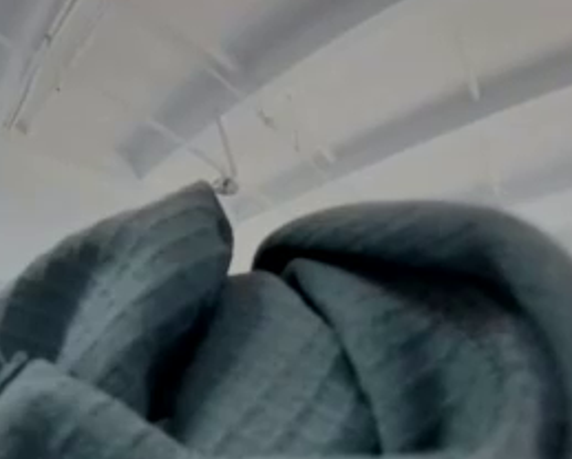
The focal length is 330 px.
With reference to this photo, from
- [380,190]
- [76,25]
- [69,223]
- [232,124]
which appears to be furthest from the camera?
[380,190]

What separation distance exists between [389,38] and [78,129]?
2.51 metres

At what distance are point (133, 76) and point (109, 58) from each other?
0.750 feet

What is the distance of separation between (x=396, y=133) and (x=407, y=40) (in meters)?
0.96

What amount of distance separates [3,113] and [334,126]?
9.125ft

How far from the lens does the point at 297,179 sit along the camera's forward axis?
3.75 meters

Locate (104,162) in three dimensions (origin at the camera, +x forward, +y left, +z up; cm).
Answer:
(266.2, 153.3, 66.1)

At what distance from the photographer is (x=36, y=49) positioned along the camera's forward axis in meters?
1.59

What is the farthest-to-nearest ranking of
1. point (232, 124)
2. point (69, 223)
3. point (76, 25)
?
point (232, 124)
point (69, 223)
point (76, 25)

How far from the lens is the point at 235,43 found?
2.25 m

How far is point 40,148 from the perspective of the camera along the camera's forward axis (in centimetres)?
215.2

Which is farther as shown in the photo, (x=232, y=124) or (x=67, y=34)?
(x=232, y=124)

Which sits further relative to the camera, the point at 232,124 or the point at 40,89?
the point at 232,124

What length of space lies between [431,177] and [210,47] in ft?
9.16

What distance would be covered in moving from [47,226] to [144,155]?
114.2cm

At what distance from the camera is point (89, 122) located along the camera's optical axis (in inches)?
94.76

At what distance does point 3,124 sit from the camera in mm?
1888

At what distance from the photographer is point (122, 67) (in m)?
2.13

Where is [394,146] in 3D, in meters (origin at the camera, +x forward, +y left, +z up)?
(3.357, -1.035, 0.784)

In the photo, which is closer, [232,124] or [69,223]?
[69,223]

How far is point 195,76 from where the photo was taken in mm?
2395

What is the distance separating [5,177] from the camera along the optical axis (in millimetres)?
1856

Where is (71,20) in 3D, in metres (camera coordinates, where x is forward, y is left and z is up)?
(1.518, 1.065, 1.251)
